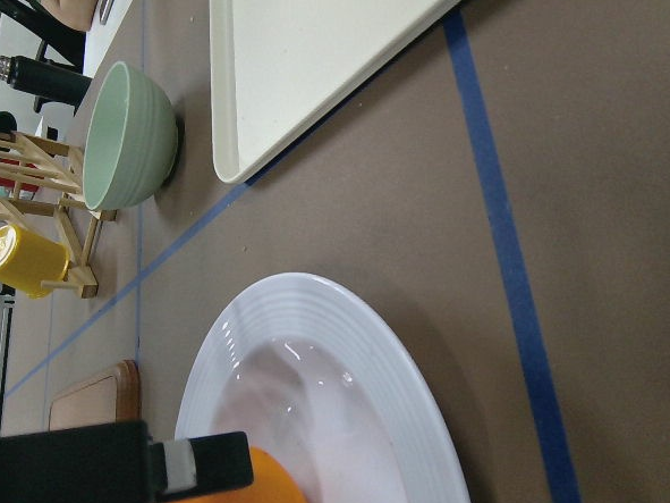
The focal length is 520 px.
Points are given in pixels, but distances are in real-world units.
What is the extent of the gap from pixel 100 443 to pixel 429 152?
0.17 metres

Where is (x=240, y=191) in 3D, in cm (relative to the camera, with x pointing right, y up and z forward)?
(-6.6, 4.2, 36.7)

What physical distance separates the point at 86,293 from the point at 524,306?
57.3 centimetres

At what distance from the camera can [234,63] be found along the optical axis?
0.40 metres

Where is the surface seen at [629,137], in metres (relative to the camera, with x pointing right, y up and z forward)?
(0.092, 0.035, 0.163)

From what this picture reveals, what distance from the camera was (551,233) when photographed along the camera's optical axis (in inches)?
7.06

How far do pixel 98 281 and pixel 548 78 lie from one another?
57.7 centimetres

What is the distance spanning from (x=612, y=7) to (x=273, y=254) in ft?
0.70

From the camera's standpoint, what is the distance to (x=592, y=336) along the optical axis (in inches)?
6.45

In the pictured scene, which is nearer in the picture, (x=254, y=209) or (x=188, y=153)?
(x=254, y=209)

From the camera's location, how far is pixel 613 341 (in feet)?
0.52

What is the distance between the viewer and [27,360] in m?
0.92

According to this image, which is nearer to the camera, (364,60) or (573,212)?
(573,212)

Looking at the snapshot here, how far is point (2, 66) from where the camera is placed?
1.06m

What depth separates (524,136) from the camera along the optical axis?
193 mm

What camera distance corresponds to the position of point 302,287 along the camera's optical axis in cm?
23.3

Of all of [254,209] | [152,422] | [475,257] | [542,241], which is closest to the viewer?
[542,241]

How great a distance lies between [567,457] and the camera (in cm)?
16.5

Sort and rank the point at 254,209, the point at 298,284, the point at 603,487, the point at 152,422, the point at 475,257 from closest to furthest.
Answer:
1. the point at 603,487
2. the point at 475,257
3. the point at 298,284
4. the point at 254,209
5. the point at 152,422

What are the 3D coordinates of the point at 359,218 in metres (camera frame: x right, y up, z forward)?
(0.012, 0.016, 0.261)

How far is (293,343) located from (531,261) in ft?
0.38

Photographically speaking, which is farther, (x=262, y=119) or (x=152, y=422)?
(x=152, y=422)

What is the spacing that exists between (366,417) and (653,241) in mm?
128
